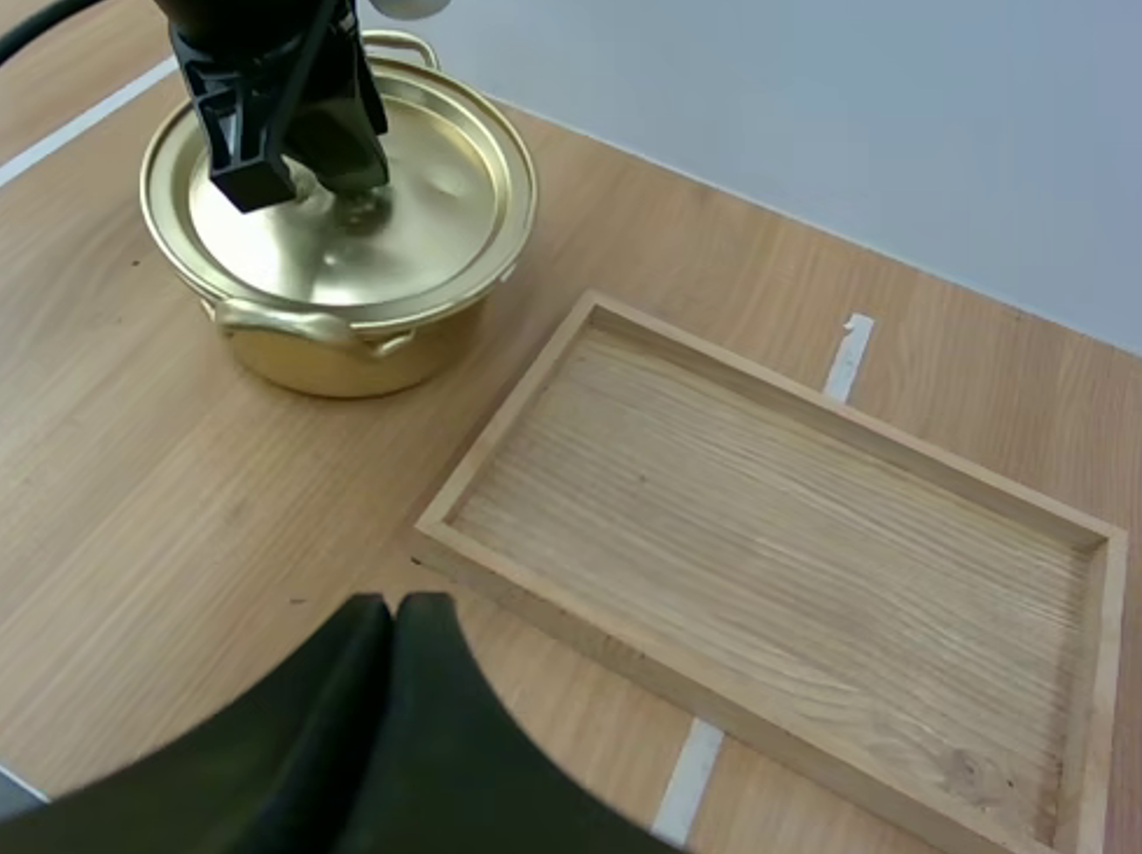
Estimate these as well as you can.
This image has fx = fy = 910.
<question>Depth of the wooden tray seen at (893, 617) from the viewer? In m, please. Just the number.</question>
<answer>0.364</answer>
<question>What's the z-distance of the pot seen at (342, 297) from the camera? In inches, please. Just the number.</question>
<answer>14.1</answer>
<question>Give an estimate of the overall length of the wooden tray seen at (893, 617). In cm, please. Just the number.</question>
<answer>25.7</answer>
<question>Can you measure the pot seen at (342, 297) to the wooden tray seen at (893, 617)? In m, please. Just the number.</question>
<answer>0.256</answer>
